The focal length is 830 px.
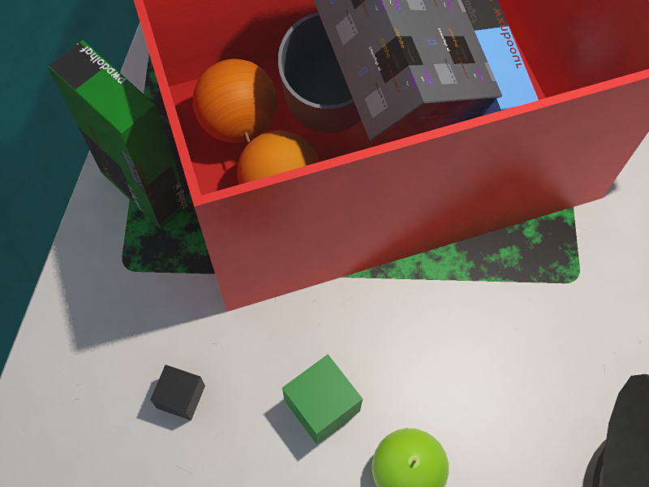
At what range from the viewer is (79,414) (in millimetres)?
724

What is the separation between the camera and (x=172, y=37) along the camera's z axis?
2.591 ft

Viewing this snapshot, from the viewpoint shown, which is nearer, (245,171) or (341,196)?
(341,196)

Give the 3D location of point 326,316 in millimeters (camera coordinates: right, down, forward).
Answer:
(2, 67, 761)

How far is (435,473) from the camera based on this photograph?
654 millimetres

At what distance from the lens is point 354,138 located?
83.3 centimetres

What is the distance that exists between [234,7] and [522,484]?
0.501m

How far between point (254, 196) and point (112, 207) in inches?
10.96

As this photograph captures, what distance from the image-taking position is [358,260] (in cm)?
75.1

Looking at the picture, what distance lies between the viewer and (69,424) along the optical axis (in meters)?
0.720

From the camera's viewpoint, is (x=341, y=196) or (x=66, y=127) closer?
(x=341, y=196)

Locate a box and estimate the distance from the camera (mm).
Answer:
[121, 132], 632 mm

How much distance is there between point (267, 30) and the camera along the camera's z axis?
0.825m

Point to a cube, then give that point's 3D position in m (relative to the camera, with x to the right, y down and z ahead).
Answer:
(178, 392), at (-0.123, 0.126, 0.699)

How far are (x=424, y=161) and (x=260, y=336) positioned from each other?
9.50 inches

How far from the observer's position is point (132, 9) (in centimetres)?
187.0

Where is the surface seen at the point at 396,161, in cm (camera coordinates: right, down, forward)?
(5.2, -5.9, 59.7)

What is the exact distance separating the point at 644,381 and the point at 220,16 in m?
0.511

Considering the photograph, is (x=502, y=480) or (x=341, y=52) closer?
(x=341, y=52)
